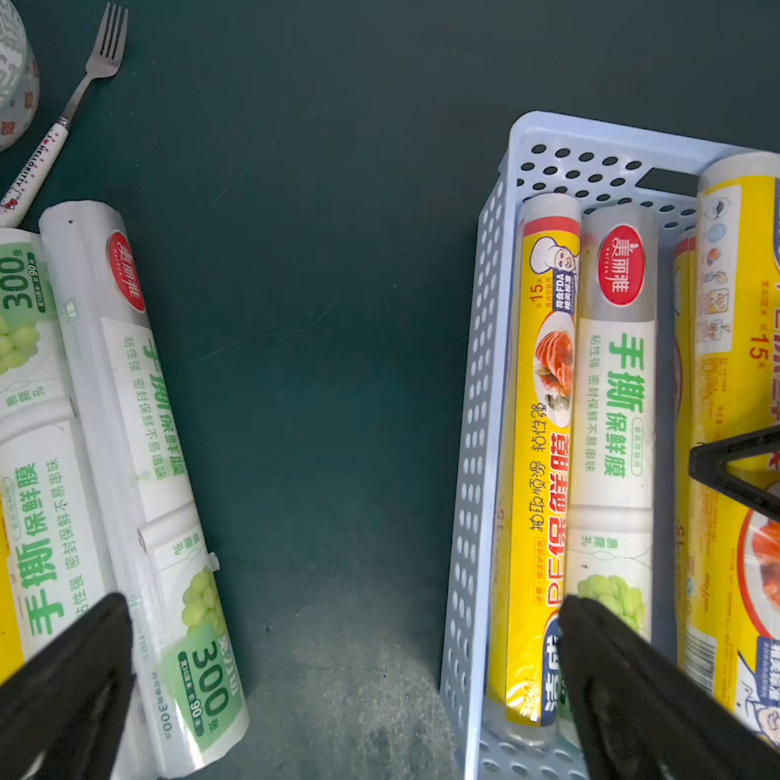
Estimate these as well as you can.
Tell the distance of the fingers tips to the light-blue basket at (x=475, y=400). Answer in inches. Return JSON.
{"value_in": 7.6}
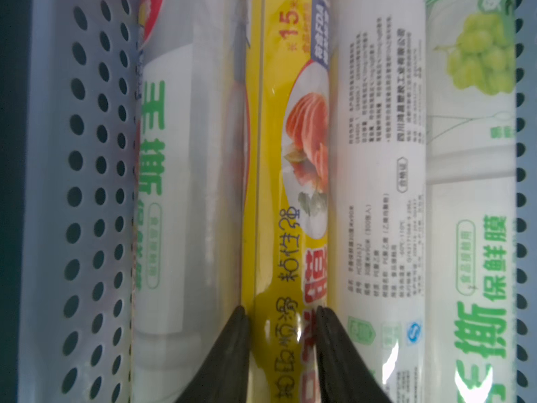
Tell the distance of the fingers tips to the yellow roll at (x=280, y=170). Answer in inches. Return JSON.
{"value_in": 2.3}
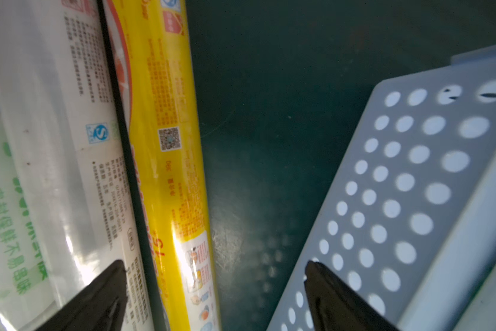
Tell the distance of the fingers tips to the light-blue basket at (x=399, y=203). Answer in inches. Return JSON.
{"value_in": 4.0}
